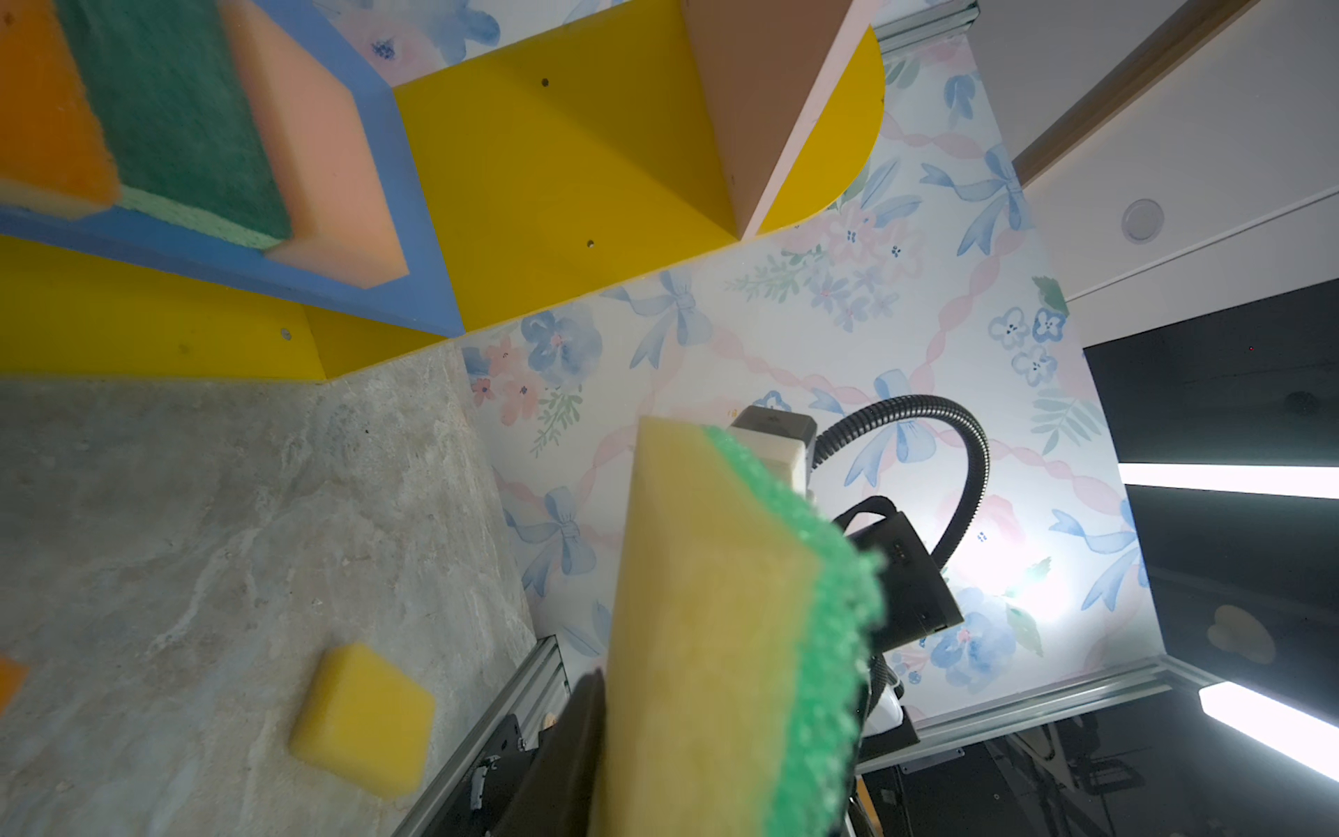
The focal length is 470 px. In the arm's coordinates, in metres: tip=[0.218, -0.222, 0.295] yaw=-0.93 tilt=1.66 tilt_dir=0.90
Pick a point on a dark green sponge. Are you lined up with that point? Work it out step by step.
Dark green sponge: pixel (169, 102)
Where the gripper would land, going straight down: left of the image
Offset right in the image ~ -0.191 m, after correcting for the viewing angle (in raw pixels, the point is right of the landing spot)
Offset up in the image ~ 0.100 m
Image right, in the arm's axes = (cos(yaw), sin(yaw)) = (cos(-0.93), sin(-0.93)) = (0.598, -0.802)
Image up, in the arm's axes = (-sin(yaw), cos(yaw)) = (0.802, 0.598)
Move = offset right * image right + offset up * image up = -0.191 * (0.598, -0.802) + 0.100 * (0.802, 0.598) = (-0.034, 0.213) m
New position = tip + move = (0.218, -0.222) + (-0.034, 0.213) = (0.184, -0.009) m
Distance to move = sqrt((-0.034)**2 + 0.213**2) = 0.216 m
Lined up (within 0.02 m)? 0.216 >= 0.02, so no
